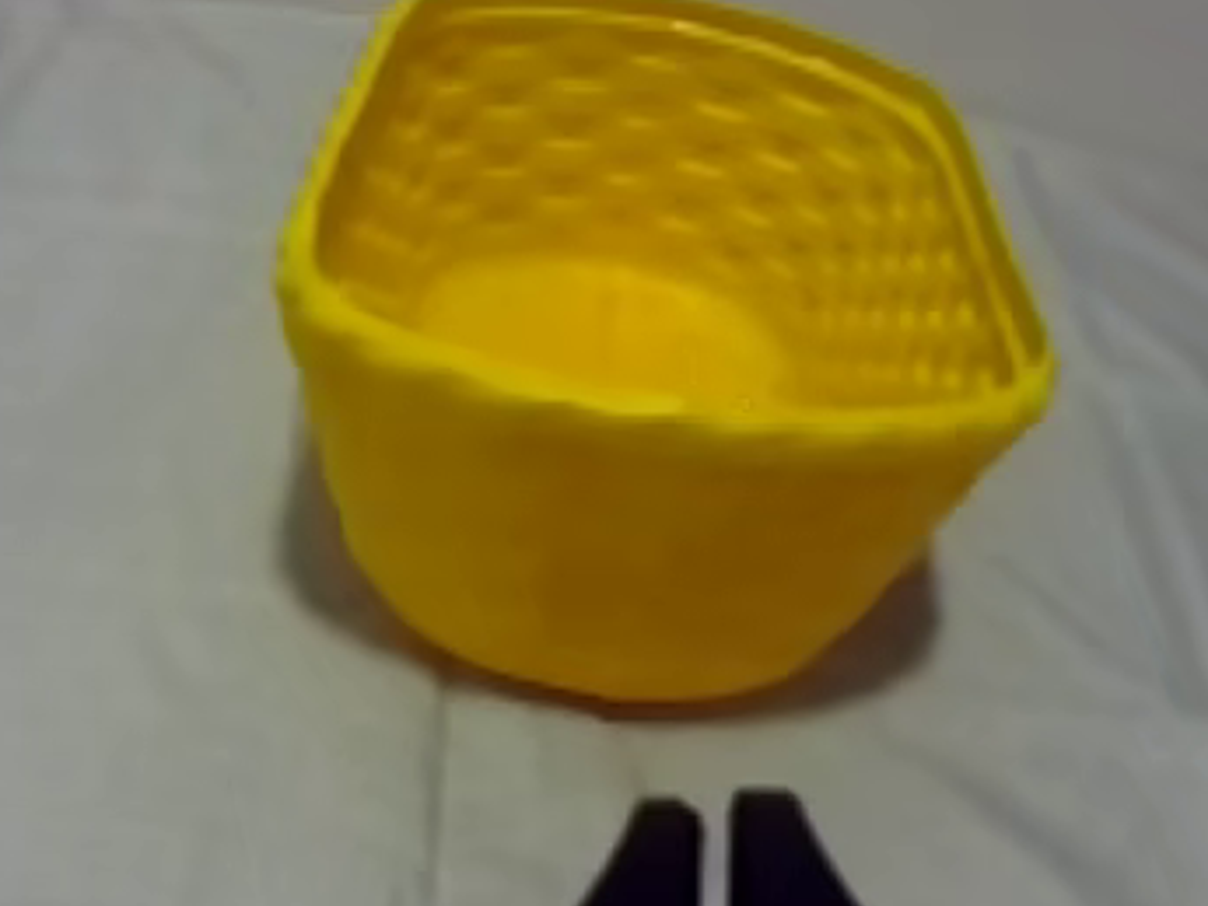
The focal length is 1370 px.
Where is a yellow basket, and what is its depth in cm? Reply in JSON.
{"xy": [670, 344], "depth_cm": 45.4}
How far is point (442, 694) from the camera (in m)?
0.33
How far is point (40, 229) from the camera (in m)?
0.42
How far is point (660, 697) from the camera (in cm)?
33.7
